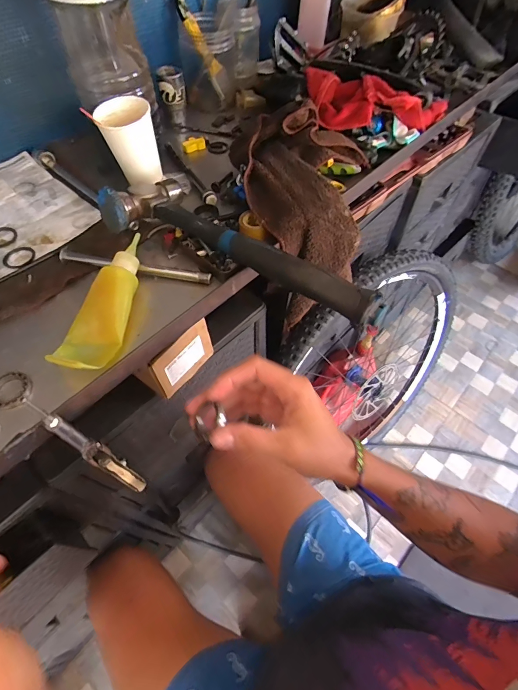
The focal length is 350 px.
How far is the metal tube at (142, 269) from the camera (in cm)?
40.8
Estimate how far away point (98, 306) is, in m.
0.35
